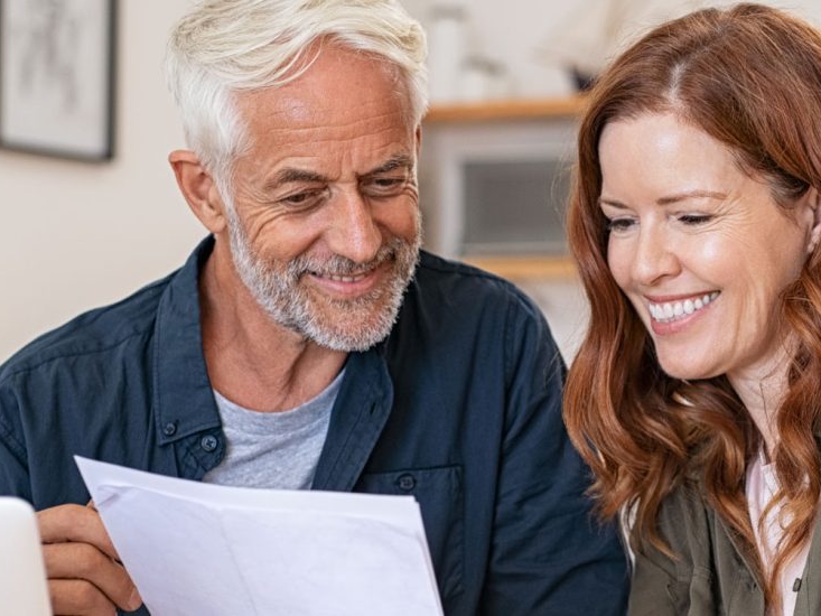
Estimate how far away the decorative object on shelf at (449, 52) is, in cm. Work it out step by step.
Opposite edges: (446, 3), (448, 102)
Real span: about 29.5 cm
Apparent span = sqrt((448 - 446)^2 + (102 - 3)^2) = 99 px
Focal length: about 1450 px
Depth = focal length * real span / apparent span = 1450 * 29.5 / 99 = 432.1 cm
